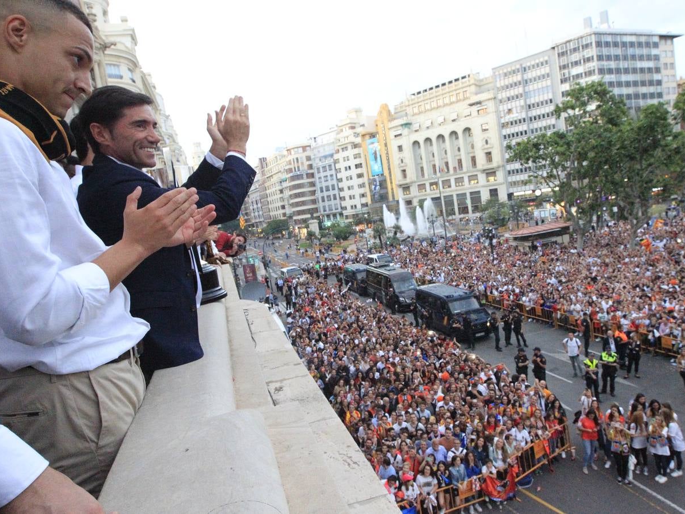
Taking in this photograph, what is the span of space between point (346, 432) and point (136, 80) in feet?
131

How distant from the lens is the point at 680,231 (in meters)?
29.3

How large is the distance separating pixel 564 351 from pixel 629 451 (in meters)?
7.38

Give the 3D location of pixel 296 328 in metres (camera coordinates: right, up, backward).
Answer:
(-1.77, -2.77, -19.14)

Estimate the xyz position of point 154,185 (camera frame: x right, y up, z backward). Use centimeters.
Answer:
(-80, 30, -212)

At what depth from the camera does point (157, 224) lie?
1.54 metres

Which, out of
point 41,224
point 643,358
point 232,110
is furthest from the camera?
point 643,358

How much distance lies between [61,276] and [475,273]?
2518 cm

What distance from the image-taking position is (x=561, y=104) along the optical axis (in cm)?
3069

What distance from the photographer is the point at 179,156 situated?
1871 inches

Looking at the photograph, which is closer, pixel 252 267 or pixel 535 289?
pixel 535 289

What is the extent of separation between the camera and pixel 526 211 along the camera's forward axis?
211 feet

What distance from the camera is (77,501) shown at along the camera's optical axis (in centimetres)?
108

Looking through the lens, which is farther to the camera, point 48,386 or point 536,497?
point 536,497

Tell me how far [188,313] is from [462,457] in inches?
288

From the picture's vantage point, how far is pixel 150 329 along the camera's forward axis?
6.85 ft

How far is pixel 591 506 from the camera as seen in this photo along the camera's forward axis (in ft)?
25.4

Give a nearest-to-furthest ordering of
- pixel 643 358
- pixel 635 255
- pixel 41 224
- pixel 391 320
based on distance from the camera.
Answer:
pixel 41 224
pixel 643 358
pixel 391 320
pixel 635 255

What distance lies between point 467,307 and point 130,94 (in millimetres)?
16974

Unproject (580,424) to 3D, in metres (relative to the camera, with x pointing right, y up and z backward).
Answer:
(4.28, -3.01, -8.77)

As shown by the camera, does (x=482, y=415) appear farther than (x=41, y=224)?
Yes

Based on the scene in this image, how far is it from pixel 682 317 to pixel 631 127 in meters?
17.4

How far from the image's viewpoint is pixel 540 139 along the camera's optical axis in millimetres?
29704
